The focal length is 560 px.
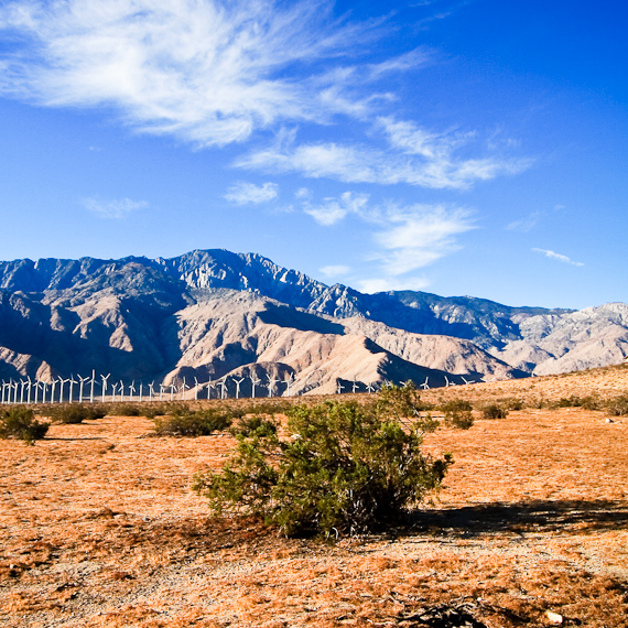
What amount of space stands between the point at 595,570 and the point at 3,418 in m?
36.4

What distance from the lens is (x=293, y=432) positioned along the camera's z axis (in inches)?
431

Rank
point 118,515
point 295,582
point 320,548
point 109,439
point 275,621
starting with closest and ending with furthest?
1. point 275,621
2. point 295,582
3. point 320,548
4. point 118,515
5. point 109,439

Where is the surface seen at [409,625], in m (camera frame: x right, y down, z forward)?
(1.01, 3.31, 6.08)

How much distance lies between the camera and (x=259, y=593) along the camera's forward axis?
7.48m

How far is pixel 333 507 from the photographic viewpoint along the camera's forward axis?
388 inches

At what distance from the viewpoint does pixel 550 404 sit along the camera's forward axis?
43.7 m

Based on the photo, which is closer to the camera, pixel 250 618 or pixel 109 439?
pixel 250 618

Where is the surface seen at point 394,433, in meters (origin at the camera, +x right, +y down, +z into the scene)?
(1.46, 2.17, 10.24)

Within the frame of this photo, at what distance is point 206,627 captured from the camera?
6.35 meters

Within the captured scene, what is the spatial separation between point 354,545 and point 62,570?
4635mm

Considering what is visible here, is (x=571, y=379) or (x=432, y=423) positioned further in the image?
(x=571, y=379)

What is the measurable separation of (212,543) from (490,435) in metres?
20.2

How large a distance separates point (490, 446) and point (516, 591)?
662 inches

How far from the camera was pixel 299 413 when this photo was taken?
10650 mm

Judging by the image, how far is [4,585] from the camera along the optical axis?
7.99 m

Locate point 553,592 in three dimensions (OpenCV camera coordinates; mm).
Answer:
(2962, 3448, 7068)

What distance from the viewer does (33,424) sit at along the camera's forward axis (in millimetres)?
30196

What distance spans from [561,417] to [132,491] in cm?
2937

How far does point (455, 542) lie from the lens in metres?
9.77

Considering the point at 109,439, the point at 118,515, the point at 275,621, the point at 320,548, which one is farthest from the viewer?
the point at 109,439

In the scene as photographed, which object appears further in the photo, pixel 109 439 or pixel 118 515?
pixel 109 439

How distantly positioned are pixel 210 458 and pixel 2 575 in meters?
13.1
